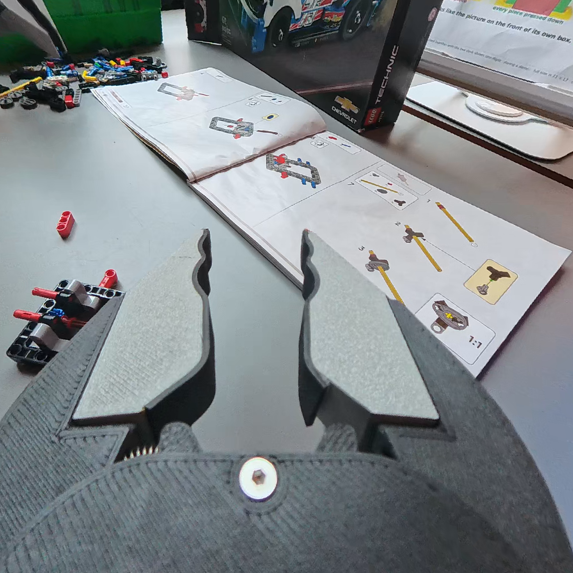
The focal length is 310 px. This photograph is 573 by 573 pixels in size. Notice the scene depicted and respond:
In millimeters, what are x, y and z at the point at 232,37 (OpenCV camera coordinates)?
(-99, -442, 513)

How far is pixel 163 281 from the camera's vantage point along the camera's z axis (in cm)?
9.6

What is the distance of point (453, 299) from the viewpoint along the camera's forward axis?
0.24 metres

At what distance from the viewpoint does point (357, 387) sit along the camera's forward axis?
7.2 centimetres

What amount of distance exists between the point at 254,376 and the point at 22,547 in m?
0.15

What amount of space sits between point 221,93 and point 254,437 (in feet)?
1.43

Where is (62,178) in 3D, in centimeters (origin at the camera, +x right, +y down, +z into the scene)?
(-21.8, -10.5, 27.3)

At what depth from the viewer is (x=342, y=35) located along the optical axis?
349mm

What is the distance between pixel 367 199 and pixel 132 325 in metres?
0.26

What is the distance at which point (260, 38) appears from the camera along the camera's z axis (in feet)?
1.50

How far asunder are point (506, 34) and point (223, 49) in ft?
1.44

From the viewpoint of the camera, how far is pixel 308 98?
43.0 cm

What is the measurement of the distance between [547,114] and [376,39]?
0.616ft

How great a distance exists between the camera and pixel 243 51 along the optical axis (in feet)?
1.66

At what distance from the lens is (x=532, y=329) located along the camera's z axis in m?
0.24

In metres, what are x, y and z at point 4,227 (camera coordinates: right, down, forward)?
(-0.231, -0.048, 0.230)

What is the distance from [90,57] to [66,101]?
0.599ft

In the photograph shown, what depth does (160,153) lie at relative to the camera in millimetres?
305
